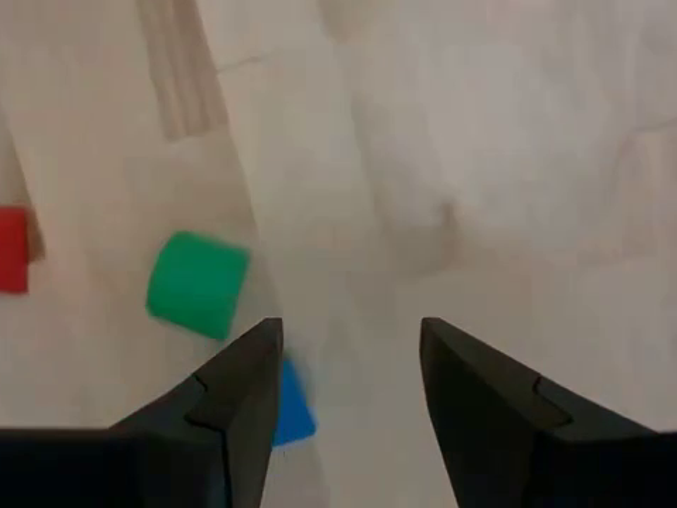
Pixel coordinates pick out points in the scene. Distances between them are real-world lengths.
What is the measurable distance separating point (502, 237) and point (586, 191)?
33 millimetres

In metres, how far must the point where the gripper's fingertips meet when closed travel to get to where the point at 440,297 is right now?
0.075

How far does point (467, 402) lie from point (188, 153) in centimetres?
14.3

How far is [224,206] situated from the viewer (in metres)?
0.178

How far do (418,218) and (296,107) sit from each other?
6.2 centimetres

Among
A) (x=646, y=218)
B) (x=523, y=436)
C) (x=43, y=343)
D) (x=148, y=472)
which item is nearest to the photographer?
(x=148, y=472)

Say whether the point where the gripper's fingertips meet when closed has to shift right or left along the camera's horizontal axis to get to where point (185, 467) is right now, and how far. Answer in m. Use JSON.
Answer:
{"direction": "left", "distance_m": 0.019}

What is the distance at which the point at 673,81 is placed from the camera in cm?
16.2

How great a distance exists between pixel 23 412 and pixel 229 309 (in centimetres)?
11.5

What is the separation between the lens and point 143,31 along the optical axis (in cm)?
17.3

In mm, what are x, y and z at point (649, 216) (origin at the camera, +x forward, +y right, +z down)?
(167, 109, -13)

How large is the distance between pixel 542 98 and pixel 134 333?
18.3 cm

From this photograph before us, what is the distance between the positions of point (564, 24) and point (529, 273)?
0.287 ft

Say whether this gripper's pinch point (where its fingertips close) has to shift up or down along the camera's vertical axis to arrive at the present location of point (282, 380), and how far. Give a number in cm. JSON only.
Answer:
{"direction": "down", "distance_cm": 2.6}

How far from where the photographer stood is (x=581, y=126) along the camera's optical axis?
166 millimetres

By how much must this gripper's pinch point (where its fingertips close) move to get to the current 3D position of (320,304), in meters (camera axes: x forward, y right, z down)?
(0.069, -0.010, 0.001)

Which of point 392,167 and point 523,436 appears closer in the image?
point 523,436

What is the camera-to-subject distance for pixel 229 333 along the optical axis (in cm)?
18.3

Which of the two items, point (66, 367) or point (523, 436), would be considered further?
point (66, 367)

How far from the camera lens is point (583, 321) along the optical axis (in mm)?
172

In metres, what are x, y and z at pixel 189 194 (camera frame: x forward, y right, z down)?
(0.178, -0.060, -0.024)

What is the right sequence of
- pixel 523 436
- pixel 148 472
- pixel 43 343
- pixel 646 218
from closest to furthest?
pixel 148 472
pixel 523 436
pixel 646 218
pixel 43 343

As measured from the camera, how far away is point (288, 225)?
17.7 cm

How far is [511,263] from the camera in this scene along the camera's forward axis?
0.564ft

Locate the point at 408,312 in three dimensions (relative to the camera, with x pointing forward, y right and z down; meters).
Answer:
(0.177, 0.026, 0.022)

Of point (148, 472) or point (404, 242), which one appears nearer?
point (148, 472)

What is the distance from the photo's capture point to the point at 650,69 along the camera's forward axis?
162mm
